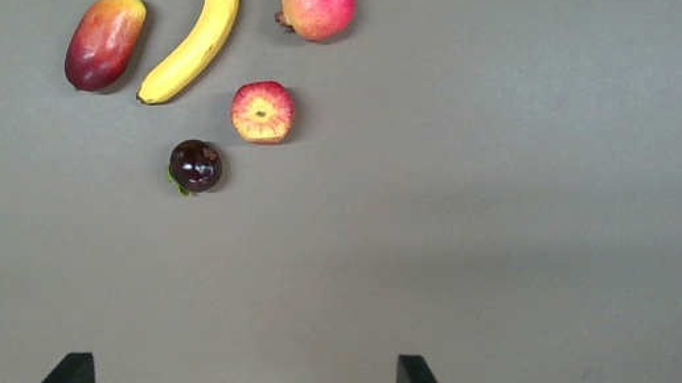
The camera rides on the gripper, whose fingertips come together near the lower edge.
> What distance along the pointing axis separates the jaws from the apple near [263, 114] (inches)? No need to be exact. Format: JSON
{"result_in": 16}
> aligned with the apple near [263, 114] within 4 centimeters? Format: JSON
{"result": false}
